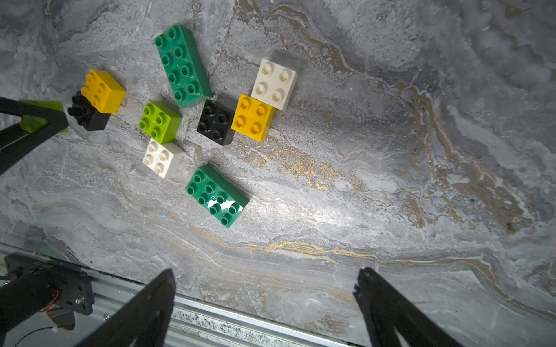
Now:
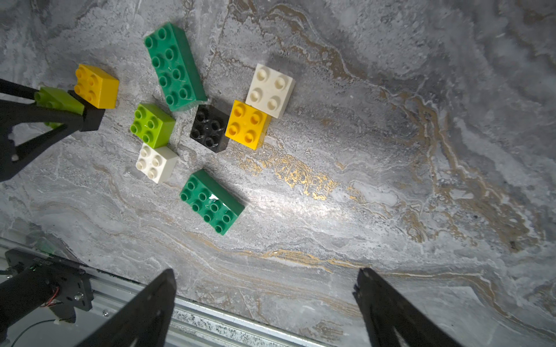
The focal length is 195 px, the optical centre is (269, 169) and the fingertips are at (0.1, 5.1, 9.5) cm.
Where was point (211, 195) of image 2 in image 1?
[217, 187]
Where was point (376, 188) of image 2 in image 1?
[377, 176]
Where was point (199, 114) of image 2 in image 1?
[207, 109]
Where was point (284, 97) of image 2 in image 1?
[287, 90]
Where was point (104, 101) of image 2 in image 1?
[108, 106]
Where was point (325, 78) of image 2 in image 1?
[325, 72]
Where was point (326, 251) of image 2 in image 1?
[330, 241]
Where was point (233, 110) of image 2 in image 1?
[239, 103]
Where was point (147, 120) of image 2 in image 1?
[155, 116]
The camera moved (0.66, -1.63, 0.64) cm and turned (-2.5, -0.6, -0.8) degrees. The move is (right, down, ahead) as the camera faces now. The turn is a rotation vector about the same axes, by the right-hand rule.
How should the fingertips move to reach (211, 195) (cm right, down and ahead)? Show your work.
In image 1: (217, 187)
Lens distortion: small
With the camera's turn undone = (217, 187) rotated by (2.5, 0.6, 0.8) degrees = (219, 178)
Shift in y = 178 - 195 = -17 px
Pixels from centre = 178 - 169 = 9 px
Depth = (focal length × move down - pixels from centre × move ahead) / shift = (195 × (-1.63) - 9 × 0.64) / (-17) = (-317.85 - 5.76) / (-17) = -323.61 / (-17) = 19.0 cm
Right of the camera ≈ -5.7 cm
Down from the camera ≈ 2.3 cm
From the fingertips = (right, down, depth) - fingertips = (-5.7, 2.3, 19.0) - (0.1, 5.1, 9.5) = (-5.8, -2.8, 9.5) cm
Would the fingertips close on that exact spot? no
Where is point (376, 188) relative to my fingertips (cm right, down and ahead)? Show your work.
In image 1: (377, 176)
Lens distortion: small
With the camera's turn undone = (377, 176) rotated by (2.5, 0.6, 0.8) degrees = (380, 169)
Shift in y = 169 - 188 = -19 px
Pixels from centre = 169 - 169 = 0 px
Depth = (focal length × move down - pixels from centre × move ahead) / shift = (195 × (-1.63) - 0 × 0.64) / (-19) = (-317.85 - 0) / (-19) = -317.85 / (-19) = 16.7 cm
Right of the camera = (x - centre x) × depth / focal length = (376 - 269) × 16.7 / 195 = 9.2 cm
Down from the camera = (y - centre y) × depth / focal length = (188 - 169) × 16.7 / 195 = 1.6 cm
From the fingertips = (right, down, depth) - fingertips = (9.2, 1.6, 16.7) - (0.1, 5.1, 9.5) = (9.1, -3.5, 7.2) cm
Would the fingertips close on that exact spot? no
